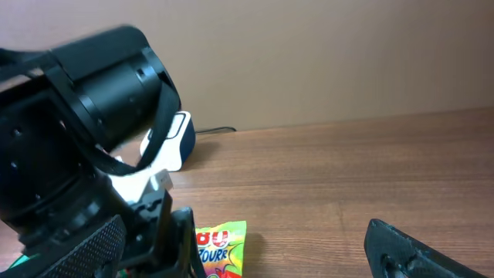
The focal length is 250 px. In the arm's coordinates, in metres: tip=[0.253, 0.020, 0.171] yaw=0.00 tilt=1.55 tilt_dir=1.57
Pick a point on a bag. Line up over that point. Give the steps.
Bag: at (225, 239)
Spot straight below the gripper: below the image
Error right in the image ≈ -0.049 m
Error up in the image ≈ 0.147 m
Image right, in the arm's axes = (cos(yaw), sin(yaw)) = (cos(0.00), sin(0.00)) = (1.000, 0.000)
Image up, in the arm's axes = (-sin(yaw), cos(yaw)) = (0.000, 1.000)
Move = error right × image right + error up × image up = -0.049 × (1.000, 0.000) + 0.147 × (0.000, 1.000) = (-0.049, 0.147) m
New position = tip + move = (0.253, 0.020) + (-0.049, 0.147) = (0.204, 0.167) m
Length of the move = √((-0.049)² + 0.147²) = 0.155 m
Lined up before the move (within 0.02 m)? 0.155 ≥ 0.02, so no
